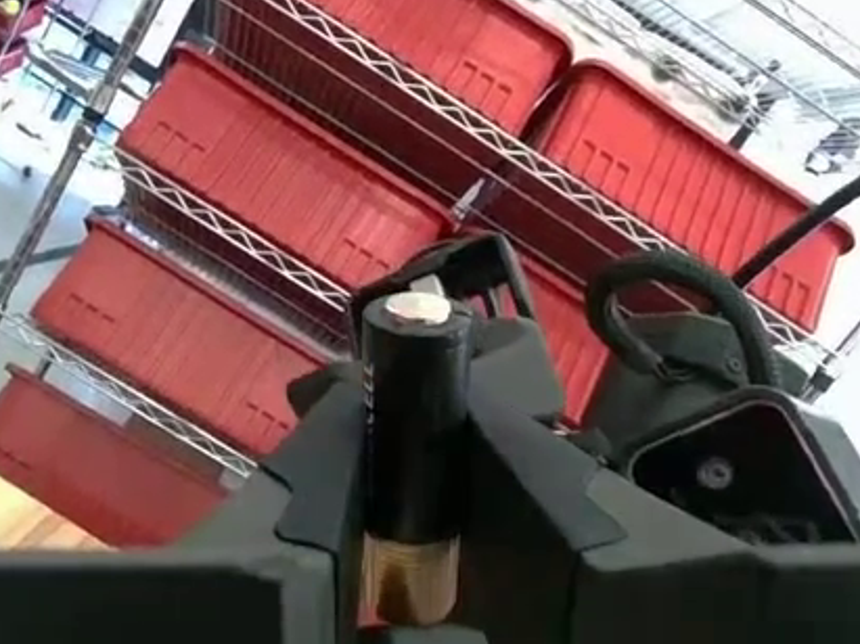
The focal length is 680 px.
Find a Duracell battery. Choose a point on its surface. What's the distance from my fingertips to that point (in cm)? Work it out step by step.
Where the fingertips would meet: pixel (413, 420), depth ~ 11.0 cm
Duracell battery: pixel (417, 325), depth ~ 8.9 cm
Ahead = object depth - fingertip depth = 8.9 - 11.0 = -2.1 cm
Right of the fingertips ~ -0.1 cm
Down from the fingertips ~ -1.6 cm
Straight-line distance = sqrt(ahead**2 + right**2 + down**2) = sqrt((-2.1)**2 + (-0.1)**2 + (-1.6)**2) = 2.6 cm
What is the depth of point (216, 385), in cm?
112.2
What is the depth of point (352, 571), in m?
0.068
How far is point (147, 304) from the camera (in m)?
1.131
